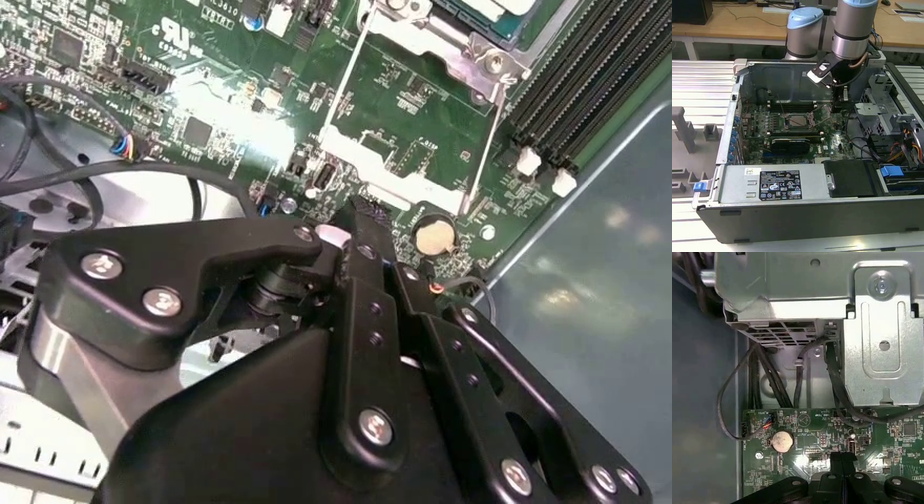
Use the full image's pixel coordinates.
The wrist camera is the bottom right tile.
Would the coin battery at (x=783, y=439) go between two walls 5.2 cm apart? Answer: yep
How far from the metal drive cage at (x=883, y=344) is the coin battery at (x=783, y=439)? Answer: approx. 13.1 cm
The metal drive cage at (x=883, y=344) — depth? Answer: approx. 13.0 cm
